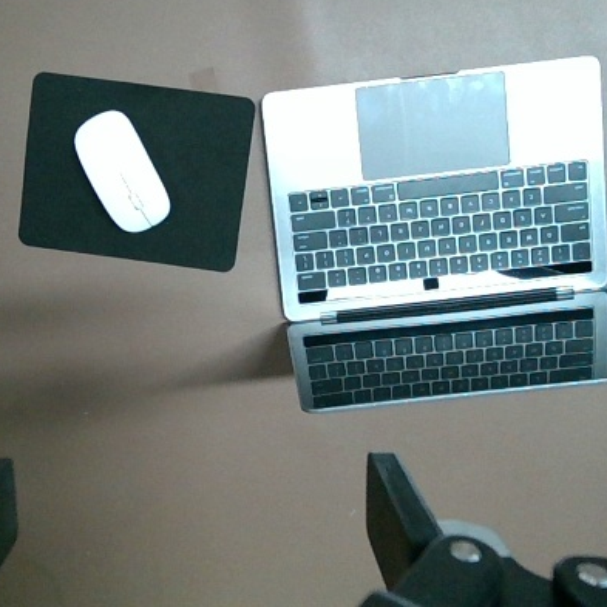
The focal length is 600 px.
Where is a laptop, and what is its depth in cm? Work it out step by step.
Position in the image: (437, 196)
Endpoints: (273, 217), (604, 190)
Span in the image = √((604 − 273)² + (217 − 190)²) = 332 px
Physical span ≈ 30.3 cm
Depth = focal length × physical span / span in the image = 600 × 30.3 / 332 = 54.8 cm
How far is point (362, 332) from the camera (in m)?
0.514
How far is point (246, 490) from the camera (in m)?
0.587
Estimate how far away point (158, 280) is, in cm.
56.6
